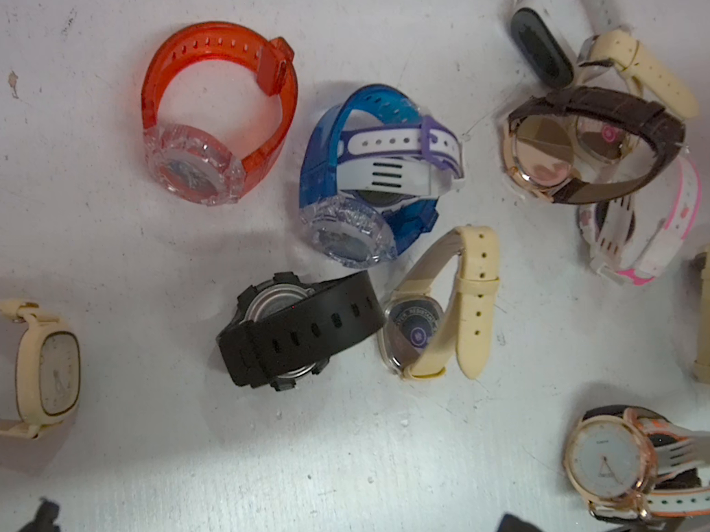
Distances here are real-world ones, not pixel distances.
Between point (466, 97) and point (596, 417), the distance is 17.0cm.
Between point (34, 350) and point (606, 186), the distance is 26.9cm.
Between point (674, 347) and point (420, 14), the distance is 22.7cm.
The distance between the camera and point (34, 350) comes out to 13.7cm.
